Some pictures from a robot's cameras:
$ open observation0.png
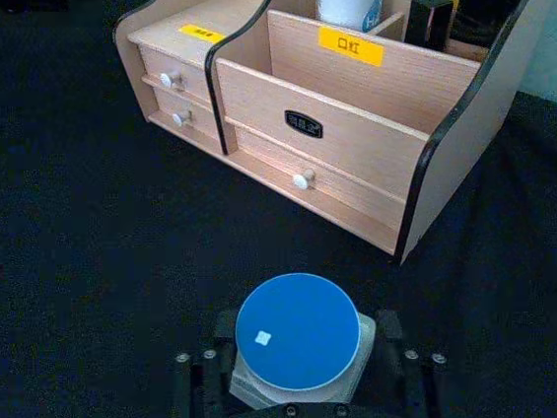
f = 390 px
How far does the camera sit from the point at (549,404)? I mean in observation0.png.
about 18.6 cm
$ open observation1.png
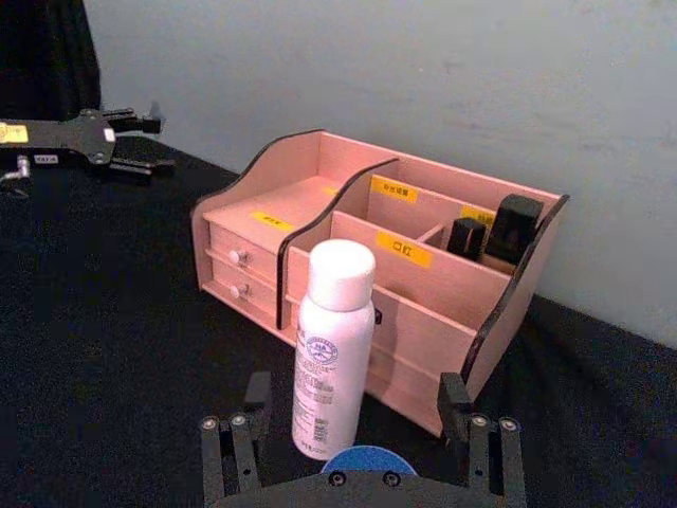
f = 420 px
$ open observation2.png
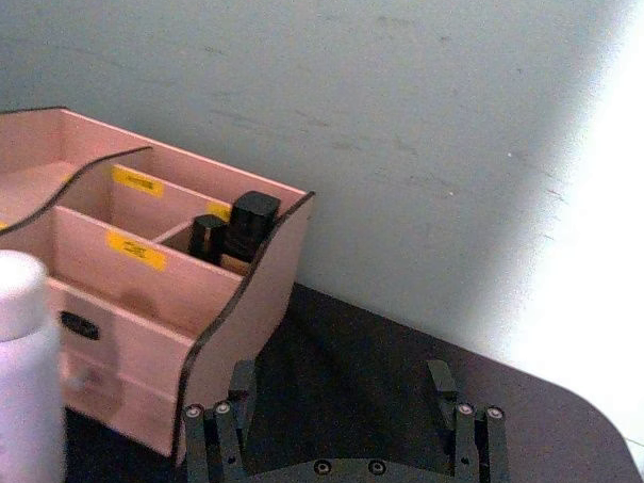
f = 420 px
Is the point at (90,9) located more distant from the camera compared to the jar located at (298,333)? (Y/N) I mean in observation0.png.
Y
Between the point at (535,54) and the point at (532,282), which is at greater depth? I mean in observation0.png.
the point at (535,54)
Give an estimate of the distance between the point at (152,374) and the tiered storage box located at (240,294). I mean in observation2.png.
about 7.2 cm
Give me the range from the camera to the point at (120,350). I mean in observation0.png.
about 22.5 cm
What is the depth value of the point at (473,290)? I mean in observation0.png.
about 23.0 cm
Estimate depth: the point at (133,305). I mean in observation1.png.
about 39.6 cm
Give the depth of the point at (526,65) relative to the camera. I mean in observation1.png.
about 41.1 cm
